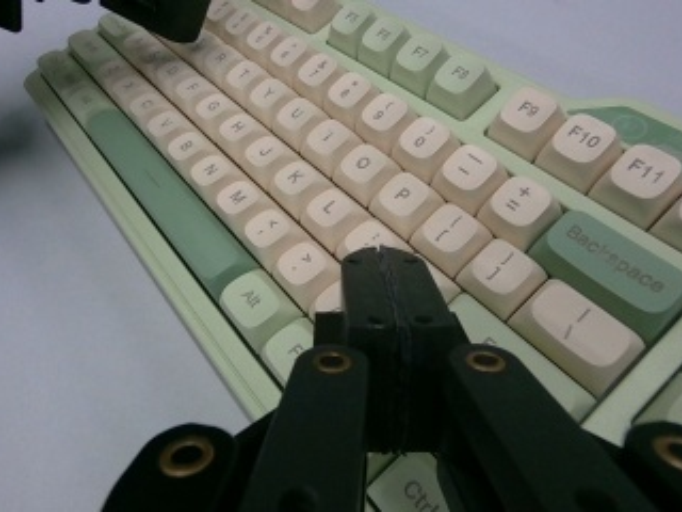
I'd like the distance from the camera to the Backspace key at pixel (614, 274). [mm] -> Approx. 115mm.
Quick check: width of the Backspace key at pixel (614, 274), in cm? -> Approx. 1.7cm.
